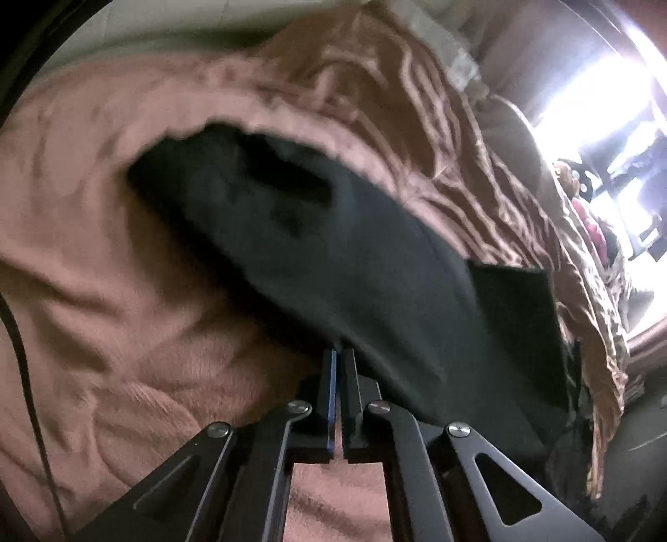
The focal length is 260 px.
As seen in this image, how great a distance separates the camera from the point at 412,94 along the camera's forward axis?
327 millimetres

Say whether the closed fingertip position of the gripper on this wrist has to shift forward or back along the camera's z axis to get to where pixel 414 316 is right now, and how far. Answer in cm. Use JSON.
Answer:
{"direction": "forward", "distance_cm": 3.7}

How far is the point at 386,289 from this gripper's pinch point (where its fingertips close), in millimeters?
57

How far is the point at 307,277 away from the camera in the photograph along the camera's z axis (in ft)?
0.435

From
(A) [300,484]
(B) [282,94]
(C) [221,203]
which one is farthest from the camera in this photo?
(B) [282,94]

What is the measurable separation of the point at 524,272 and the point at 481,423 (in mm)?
201

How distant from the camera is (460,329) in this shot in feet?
0.653

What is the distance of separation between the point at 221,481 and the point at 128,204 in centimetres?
14.6

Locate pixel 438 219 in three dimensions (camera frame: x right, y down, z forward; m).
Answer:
(0.133, -0.089, 0.300)

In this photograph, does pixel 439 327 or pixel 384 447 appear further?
pixel 439 327

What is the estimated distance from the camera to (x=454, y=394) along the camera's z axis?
0.535 ft

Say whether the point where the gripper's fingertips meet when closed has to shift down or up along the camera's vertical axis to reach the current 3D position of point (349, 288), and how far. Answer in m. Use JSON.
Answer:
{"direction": "up", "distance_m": 0.035}

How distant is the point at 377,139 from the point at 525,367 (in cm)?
33.8

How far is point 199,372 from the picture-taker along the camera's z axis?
0.327 feet

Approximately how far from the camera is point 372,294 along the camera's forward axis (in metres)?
0.152

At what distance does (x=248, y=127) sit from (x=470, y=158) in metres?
0.417

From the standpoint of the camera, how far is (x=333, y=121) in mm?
286

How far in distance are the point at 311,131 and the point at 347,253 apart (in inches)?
7.26

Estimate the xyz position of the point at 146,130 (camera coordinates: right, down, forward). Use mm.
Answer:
(-147, -124, 130)

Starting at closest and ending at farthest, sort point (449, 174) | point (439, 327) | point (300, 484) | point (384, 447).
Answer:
point (384, 447) → point (300, 484) → point (439, 327) → point (449, 174)

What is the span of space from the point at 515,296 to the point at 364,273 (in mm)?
212

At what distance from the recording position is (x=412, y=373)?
0.490ft

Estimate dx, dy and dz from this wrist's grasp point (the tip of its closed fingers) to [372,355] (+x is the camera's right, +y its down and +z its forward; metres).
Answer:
(0.021, 0.001, 0.002)

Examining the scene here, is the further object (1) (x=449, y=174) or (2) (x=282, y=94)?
(1) (x=449, y=174)

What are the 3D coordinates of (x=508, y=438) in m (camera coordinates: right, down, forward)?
(0.145, 0.124, 0.149)

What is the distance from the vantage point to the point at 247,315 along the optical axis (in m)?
0.120

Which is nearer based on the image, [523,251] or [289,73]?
[289,73]
